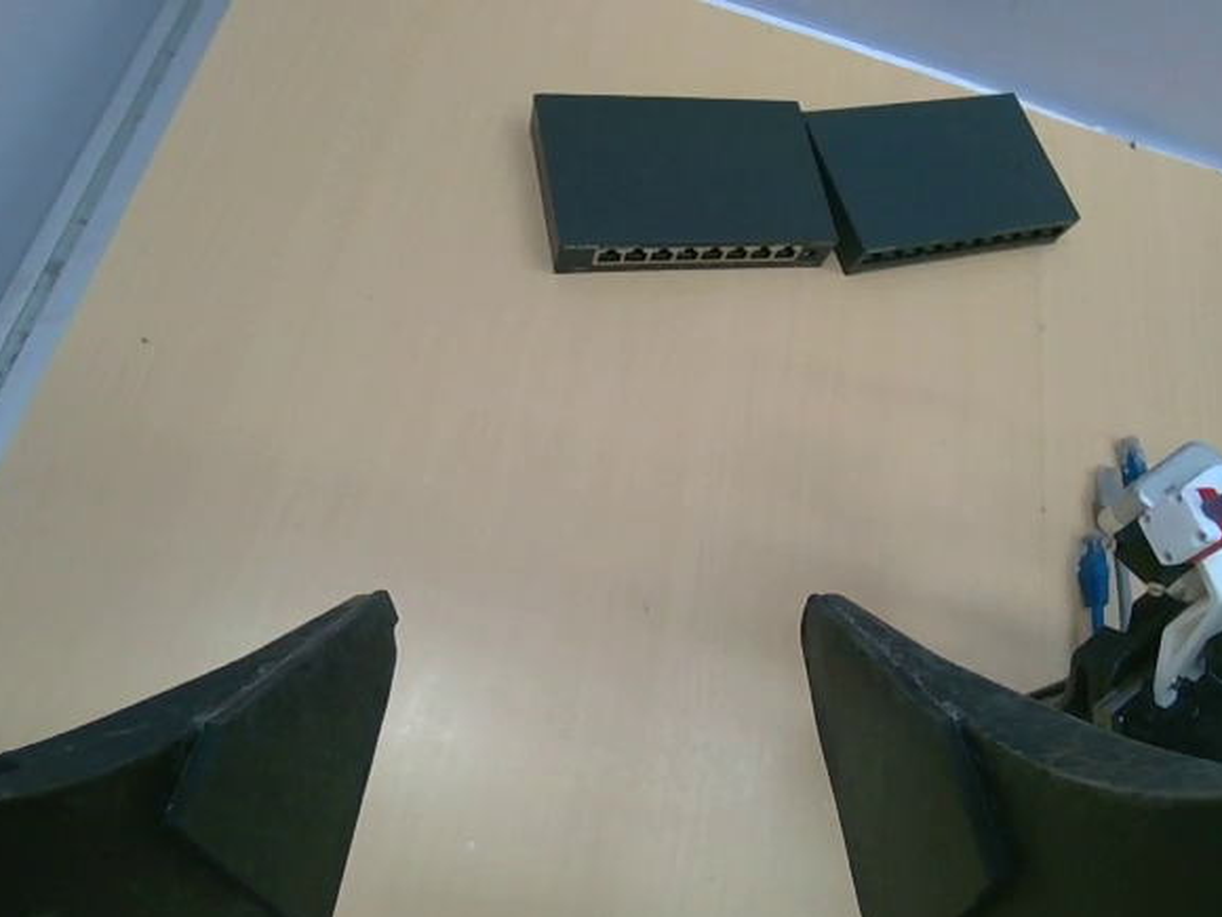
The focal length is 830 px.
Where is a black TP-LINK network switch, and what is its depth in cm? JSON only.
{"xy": [656, 184], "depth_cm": 44.2}
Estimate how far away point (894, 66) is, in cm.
55.3
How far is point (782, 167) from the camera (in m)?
0.464
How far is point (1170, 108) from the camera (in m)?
0.561
